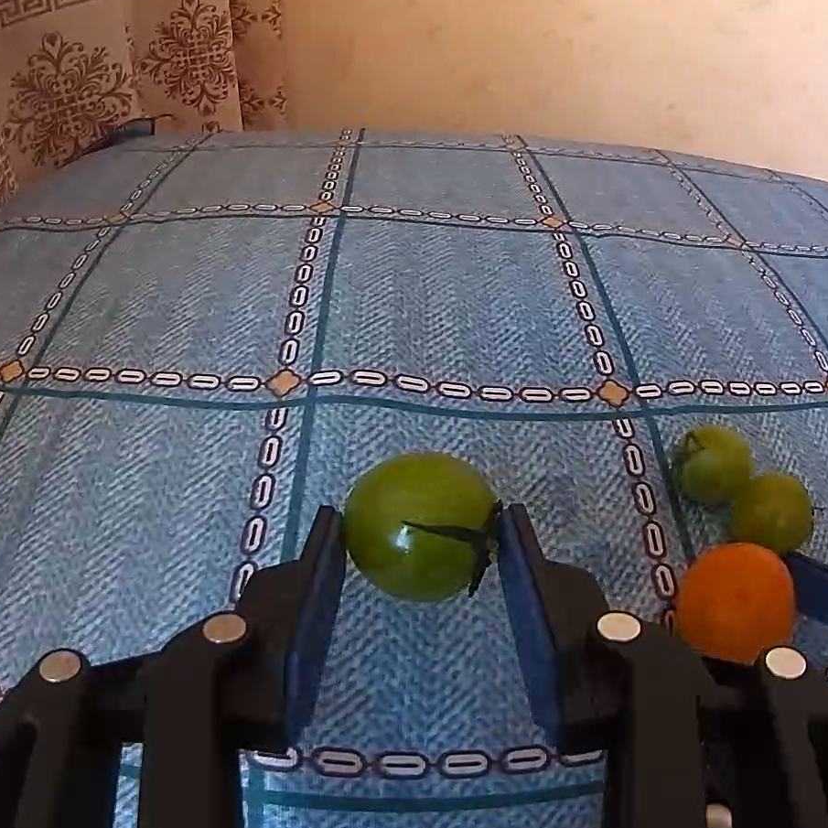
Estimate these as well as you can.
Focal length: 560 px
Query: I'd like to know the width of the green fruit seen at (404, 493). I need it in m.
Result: 0.028 m.
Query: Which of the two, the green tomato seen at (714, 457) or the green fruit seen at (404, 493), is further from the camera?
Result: The green tomato.
